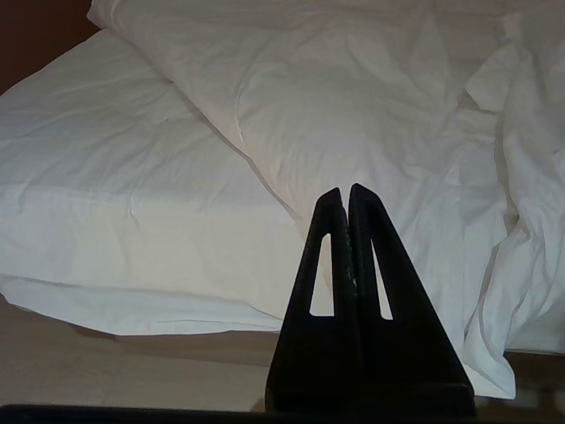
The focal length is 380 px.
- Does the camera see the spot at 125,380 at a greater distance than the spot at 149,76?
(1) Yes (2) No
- (1)
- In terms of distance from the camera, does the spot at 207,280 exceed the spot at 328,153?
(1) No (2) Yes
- (2)
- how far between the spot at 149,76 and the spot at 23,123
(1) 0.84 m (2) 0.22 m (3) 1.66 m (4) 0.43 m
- (2)
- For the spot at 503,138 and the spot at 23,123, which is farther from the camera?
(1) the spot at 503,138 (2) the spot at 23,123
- (2)
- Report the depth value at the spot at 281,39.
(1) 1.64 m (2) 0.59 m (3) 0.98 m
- (2)
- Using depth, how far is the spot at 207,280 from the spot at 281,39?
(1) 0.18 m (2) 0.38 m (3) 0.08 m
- (2)
